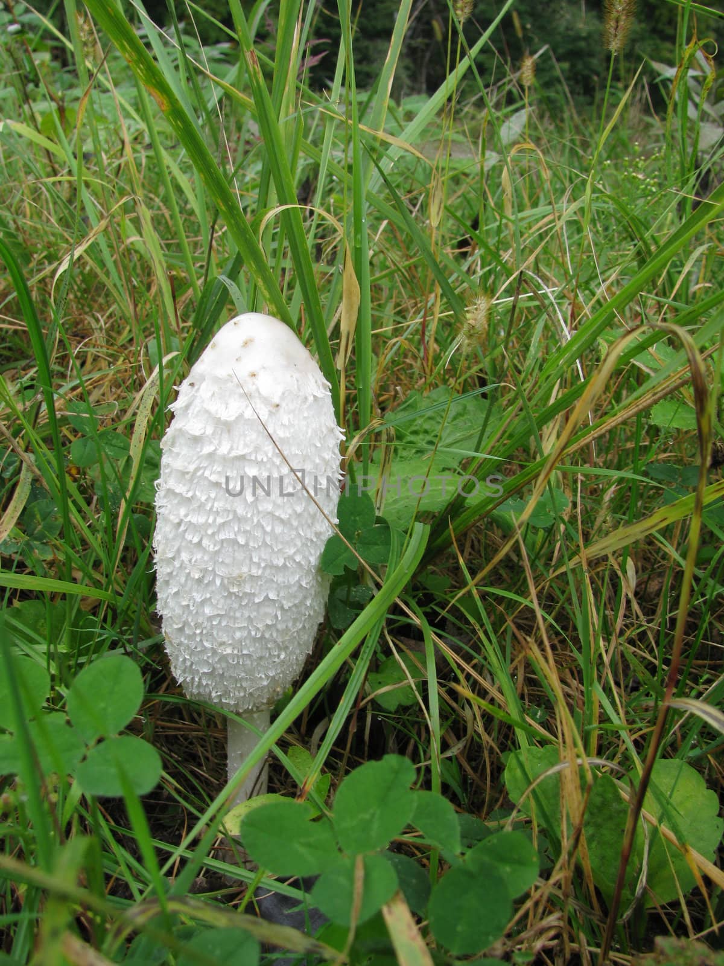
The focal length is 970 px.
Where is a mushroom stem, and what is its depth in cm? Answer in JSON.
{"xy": [244, 751], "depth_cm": 31.8}
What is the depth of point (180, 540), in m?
0.276
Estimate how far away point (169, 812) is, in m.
0.319
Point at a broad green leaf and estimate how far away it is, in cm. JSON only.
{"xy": [606, 835], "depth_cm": 26.4}
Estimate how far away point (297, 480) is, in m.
0.269
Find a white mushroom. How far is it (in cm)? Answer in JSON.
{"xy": [246, 521], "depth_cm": 26.8}
